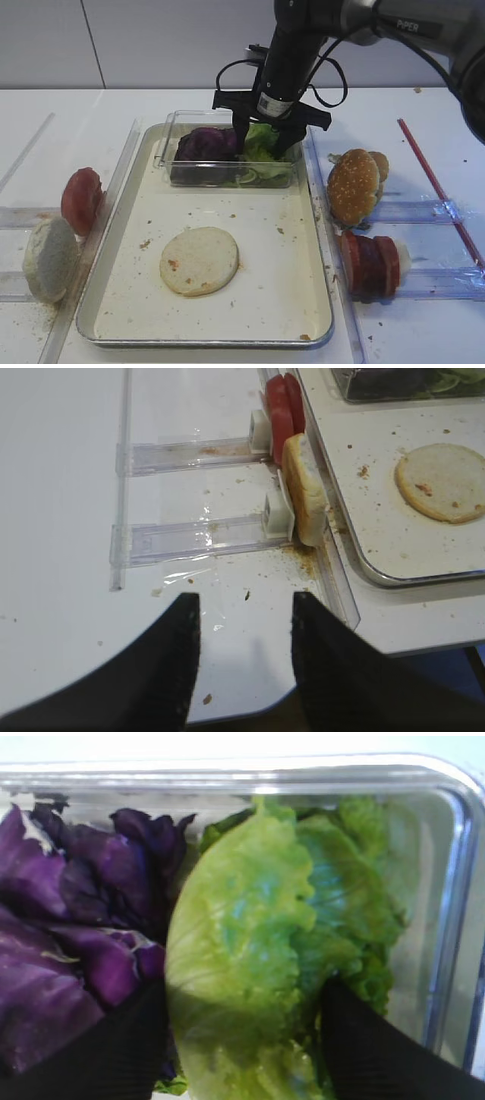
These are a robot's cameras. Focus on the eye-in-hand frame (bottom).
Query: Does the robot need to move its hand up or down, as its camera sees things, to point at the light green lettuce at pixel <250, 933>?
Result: up
